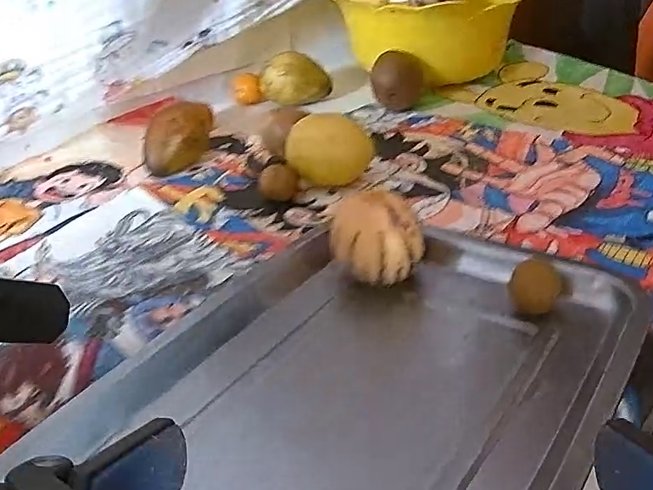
Tell me the distance between the camera and the small olive-brown fruit at (534, 286). Measure in cm. Roughly is fine. 31
Depth-wise, which is further back, the striped tan fruit at (377, 239) or the yellow bowl? yellow bowl
The small olive-brown fruit at (534, 286) — how wide is it in reality? Measure in cm. Roughly is fine. 3
please estimate depth for the metal tray
Measure in cm. Roughly is fine. 26
